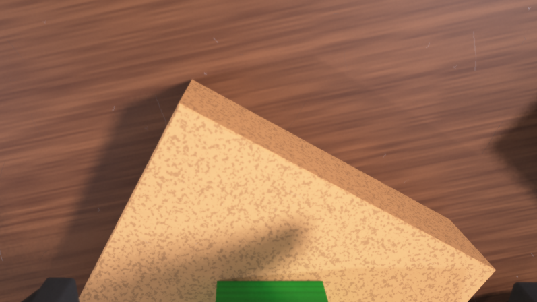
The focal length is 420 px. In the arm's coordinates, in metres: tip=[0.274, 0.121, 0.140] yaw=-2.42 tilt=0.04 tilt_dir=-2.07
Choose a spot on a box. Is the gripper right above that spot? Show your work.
Box: pixel (272, 228)
Where the gripper would land: (274, 190)
Offset right in the image ≈ 0.000 m
Offset up in the image ≈ -0.018 m
Image right, in the arm's axes = (cos(yaw), sin(yaw)) = (cos(-2.42), sin(-2.42)) = (-0.751, -0.661)
Image up, in the arm's axes = (-sin(yaw), cos(yaw)) = (0.661, -0.751)
Move = offset right × image right + offset up × image up = 0.000 × (-0.751, -0.661) + (-0.018) × (0.661, -0.751) = (-0.012, 0.014) m
Target = tip + move = (0.274, 0.121) + (-0.012, 0.014) = (0.262, 0.135) m
Length of the move = √((-0.012)² + 0.014²) = 0.018 m
Lined up (within 0.02 m)? 0.018 < 0.02, so yes
